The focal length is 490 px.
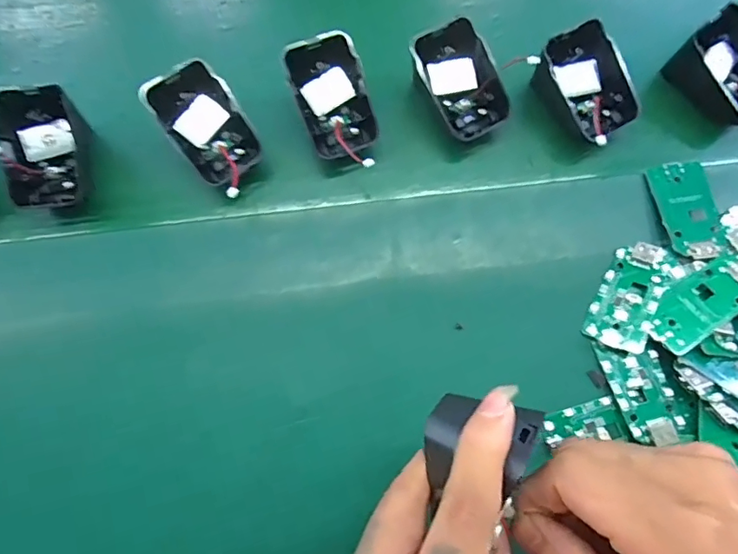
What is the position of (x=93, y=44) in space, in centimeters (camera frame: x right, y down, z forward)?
(-19.2, -16.2, 34.2)

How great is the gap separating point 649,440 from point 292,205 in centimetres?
24.4

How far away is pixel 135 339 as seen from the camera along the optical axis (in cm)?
42.4

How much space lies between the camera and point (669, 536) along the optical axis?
14.6 cm

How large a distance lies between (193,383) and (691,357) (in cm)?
38.4

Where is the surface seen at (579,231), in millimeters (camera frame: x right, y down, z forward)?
(129, -28, 301)

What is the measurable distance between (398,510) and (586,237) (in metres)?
0.20

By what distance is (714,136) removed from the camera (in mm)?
328

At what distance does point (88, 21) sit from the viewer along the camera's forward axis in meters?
0.35

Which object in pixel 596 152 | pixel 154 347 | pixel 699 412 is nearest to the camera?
pixel 699 412

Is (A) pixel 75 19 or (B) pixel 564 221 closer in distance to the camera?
(B) pixel 564 221

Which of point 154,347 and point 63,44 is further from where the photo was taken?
point 154,347

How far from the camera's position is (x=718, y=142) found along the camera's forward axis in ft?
1.08

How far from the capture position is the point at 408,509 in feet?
0.61

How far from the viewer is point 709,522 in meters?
0.14

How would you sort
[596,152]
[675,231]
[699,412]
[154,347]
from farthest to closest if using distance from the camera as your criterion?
[154,347]
[596,152]
[675,231]
[699,412]

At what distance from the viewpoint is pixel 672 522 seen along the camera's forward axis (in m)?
0.15

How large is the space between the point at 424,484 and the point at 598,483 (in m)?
0.06

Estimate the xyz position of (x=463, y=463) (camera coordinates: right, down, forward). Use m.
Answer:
(0.032, 0.063, 0.168)

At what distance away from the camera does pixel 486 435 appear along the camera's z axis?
17.2 cm

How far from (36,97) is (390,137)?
21.5cm

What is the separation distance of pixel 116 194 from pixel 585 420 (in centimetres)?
32.0
